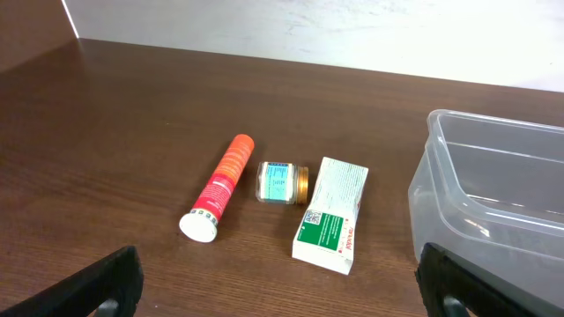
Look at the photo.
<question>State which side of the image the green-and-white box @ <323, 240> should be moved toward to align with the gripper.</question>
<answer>Left</answer>
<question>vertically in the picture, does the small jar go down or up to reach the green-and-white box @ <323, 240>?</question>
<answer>Down</answer>
